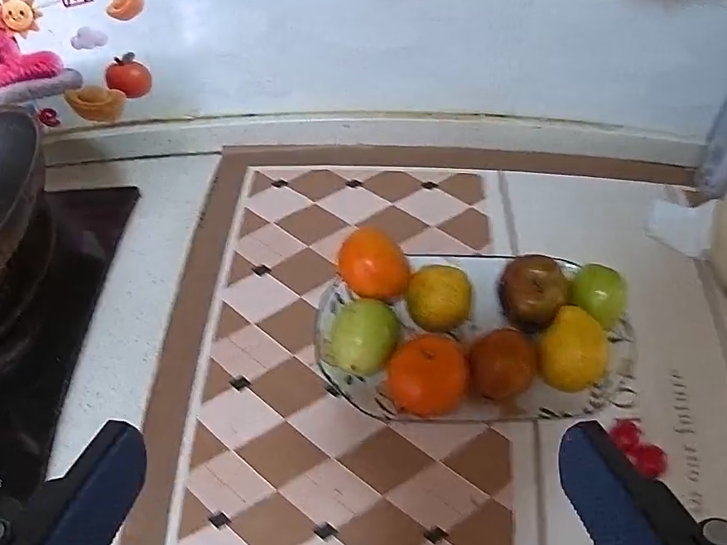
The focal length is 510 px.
0.1 meters wide hole, the smooth green fruit @ (367,328) pass or not
Answer:
Yes.
Distance of the smooth green fruit @ (367,328) from the lens?
Answer:
About 0.385 meters.
Give me the range from the camera to the large yellow fruit @ (574,347).
Answer:
About 0.359 meters.
